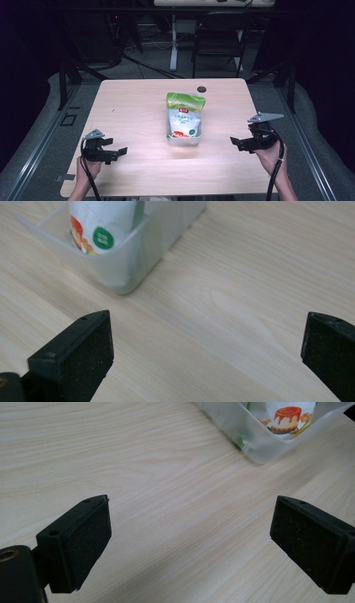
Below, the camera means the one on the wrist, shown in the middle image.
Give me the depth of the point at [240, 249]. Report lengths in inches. 12.5 inches or so.
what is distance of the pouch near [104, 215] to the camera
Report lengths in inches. Around 9.0 inches.
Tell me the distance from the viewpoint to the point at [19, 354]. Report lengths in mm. That's 259 millimetres.
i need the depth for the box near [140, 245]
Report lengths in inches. Estimated at 9.5 inches.
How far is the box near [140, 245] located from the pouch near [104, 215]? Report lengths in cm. Best guess: 4.5 centimetres.
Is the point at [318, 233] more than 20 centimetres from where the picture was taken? yes
